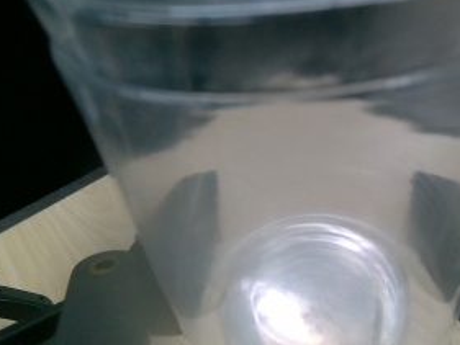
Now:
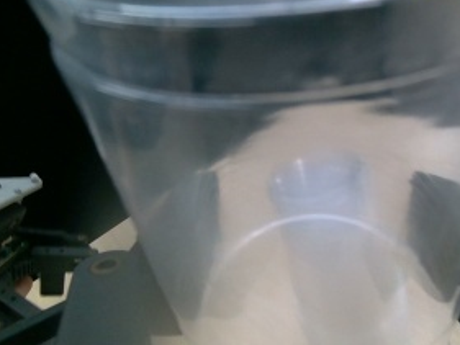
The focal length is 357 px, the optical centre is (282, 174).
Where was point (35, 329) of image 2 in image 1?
on the gripper
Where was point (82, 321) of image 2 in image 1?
on the gripper
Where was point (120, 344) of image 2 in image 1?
on the gripper
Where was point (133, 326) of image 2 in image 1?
on the gripper
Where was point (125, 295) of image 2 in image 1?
on the gripper
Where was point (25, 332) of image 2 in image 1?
on the gripper
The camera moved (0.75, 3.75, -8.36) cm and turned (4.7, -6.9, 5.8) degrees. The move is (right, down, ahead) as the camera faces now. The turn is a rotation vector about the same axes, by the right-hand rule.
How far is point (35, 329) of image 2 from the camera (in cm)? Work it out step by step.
In image 1: it moves with the camera, so can't triangulate
Estimated depth ≈ 6.2 cm
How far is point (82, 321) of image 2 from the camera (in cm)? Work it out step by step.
In image 1: it moves with the camera, so can't triangulate
Estimated depth ≈ 5.5 cm
